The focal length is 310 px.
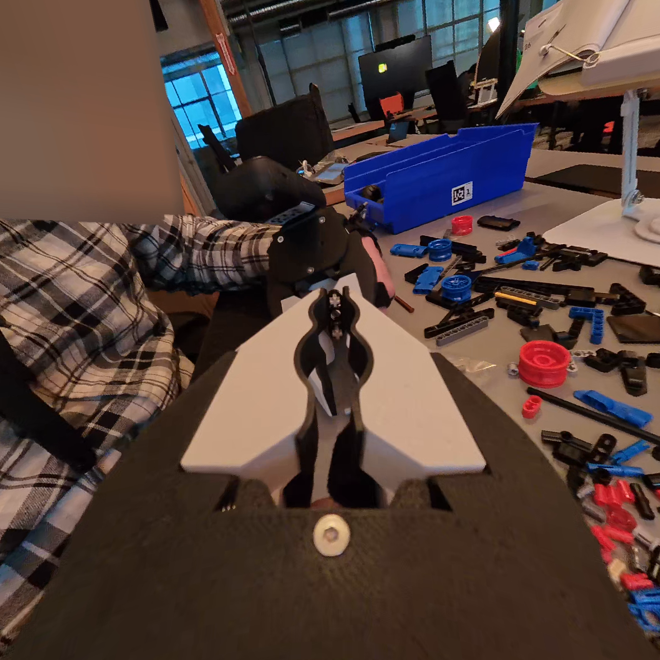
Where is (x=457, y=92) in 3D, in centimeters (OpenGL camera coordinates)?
(93.8, 173.9, -220.1)

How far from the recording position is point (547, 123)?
196.3 cm

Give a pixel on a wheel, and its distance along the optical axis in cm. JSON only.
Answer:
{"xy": [544, 363], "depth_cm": 22.3}

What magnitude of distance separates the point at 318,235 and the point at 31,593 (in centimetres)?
27.8

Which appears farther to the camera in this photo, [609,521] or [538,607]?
[609,521]

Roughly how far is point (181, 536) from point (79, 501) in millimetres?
210

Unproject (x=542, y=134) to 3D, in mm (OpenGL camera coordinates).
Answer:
(1994, 1835, -2815)

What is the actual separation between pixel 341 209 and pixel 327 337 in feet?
1.950

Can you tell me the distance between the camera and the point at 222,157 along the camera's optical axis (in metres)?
2.111

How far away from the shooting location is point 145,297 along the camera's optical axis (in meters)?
0.337

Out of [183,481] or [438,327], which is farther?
[438,327]

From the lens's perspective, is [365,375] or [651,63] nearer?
[365,375]

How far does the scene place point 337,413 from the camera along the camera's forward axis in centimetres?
25.6

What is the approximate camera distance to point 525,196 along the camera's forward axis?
20.66 inches

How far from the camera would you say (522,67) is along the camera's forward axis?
0.416m

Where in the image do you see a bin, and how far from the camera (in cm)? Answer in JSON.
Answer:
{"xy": [437, 176], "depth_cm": 49.9}

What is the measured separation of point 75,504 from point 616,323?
409 millimetres

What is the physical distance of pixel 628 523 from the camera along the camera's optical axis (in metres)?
0.149

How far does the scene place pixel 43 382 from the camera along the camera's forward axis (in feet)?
0.688
